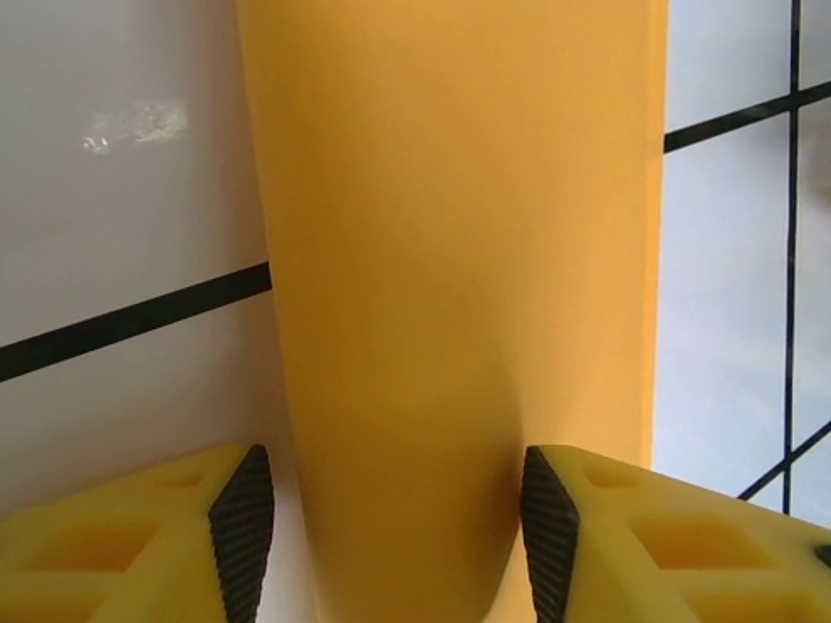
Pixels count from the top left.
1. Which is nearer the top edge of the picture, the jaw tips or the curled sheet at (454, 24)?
the curled sheet at (454, 24)
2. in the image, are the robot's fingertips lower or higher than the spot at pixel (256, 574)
higher
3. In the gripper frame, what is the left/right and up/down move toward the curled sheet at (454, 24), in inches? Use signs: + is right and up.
0.3, 2.4
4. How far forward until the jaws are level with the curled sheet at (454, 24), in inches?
0.5
